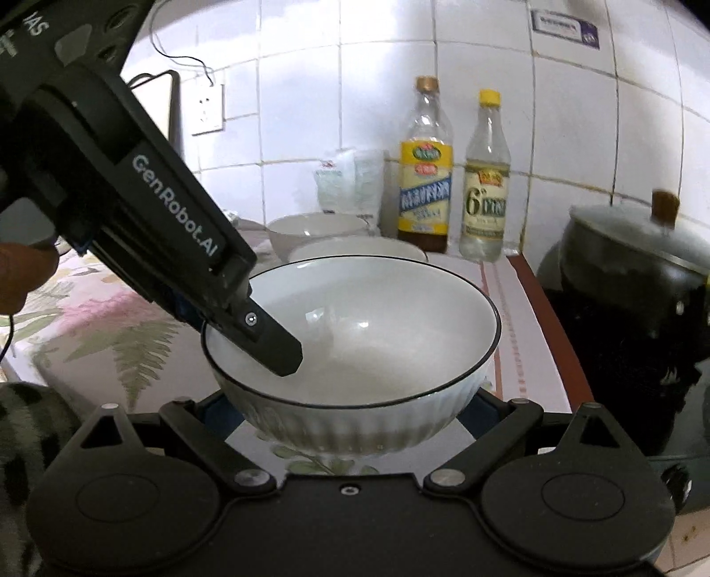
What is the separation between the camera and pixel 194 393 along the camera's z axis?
0.211m

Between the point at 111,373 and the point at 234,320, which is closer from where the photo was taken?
the point at 234,320

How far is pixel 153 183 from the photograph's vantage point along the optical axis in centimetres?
7.7

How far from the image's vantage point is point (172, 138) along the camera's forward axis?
545mm

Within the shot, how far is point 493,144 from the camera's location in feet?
1.282

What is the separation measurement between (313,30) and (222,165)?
1.016ft

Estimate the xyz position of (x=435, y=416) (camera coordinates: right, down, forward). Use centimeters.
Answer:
(2.4, 3.0, 8.6)

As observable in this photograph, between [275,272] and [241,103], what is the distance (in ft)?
1.708

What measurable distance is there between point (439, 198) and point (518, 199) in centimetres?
14.1

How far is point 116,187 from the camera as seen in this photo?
0.226ft

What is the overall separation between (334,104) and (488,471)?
0.550 meters

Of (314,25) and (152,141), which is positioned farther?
(314,25)

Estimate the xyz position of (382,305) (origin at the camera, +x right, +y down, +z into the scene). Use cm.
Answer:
(1.7, -0.2, 16.7)

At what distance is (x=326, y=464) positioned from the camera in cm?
16.3

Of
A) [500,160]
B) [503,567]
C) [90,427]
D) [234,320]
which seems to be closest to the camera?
[503,567]

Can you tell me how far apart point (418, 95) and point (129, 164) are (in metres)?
0.456

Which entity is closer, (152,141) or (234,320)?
(152,141)

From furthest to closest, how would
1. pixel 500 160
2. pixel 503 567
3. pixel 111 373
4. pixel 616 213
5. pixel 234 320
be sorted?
1. pixel 500 160
2. pixel 616 213
3. pixel 111 373
4. pixel 234 320
5. pixel 503 567

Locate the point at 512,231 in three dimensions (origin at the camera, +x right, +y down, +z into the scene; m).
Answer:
(0.262, -0.123, 0.476)

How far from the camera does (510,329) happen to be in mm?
283

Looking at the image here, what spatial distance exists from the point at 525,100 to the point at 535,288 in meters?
0.291

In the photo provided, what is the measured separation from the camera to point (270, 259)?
45.2cm

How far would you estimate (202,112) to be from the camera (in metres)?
0.521
